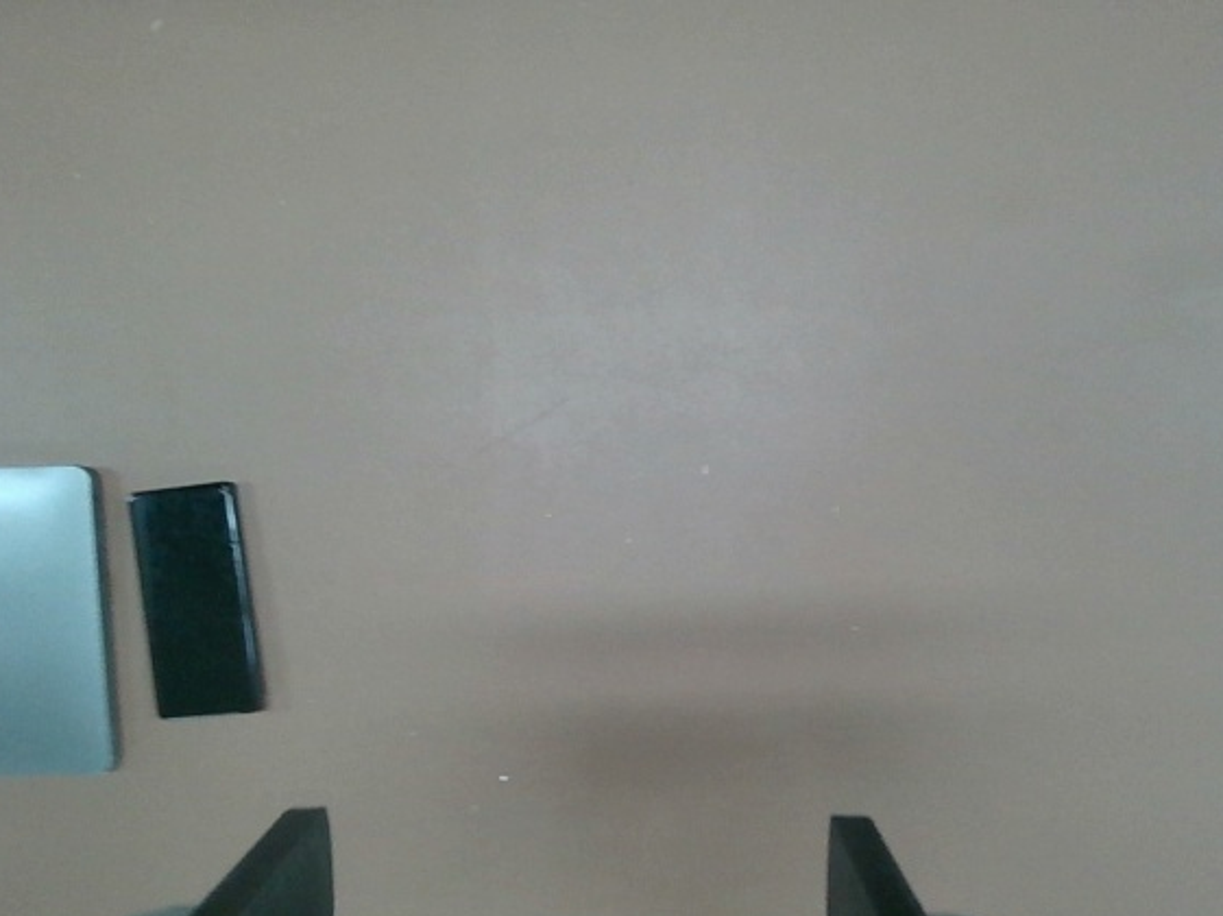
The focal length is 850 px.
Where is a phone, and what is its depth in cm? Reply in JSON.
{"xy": [190, 555], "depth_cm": 56.8}
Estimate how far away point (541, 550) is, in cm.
56.6
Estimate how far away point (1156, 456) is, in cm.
55.0
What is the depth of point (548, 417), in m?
0.559
